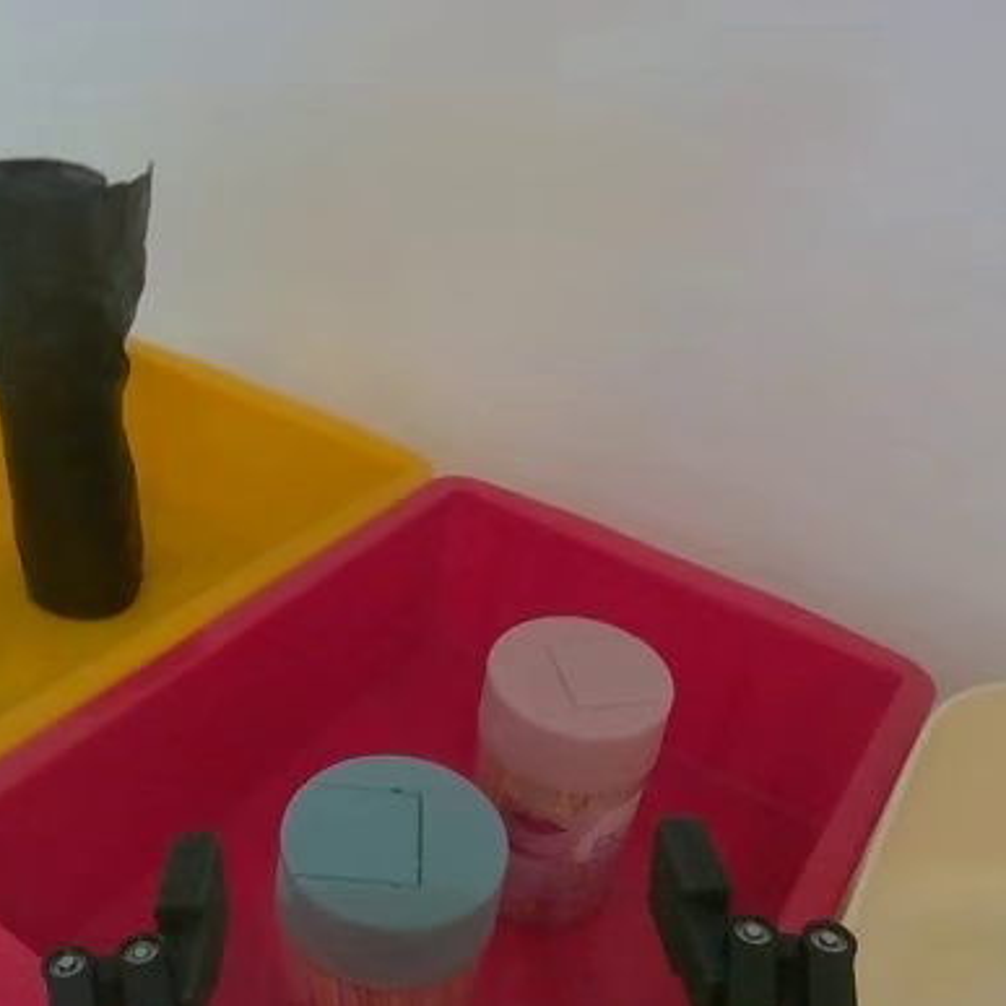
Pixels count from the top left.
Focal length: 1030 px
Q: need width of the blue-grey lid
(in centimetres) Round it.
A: The blue-grey lid: about 5 cm.
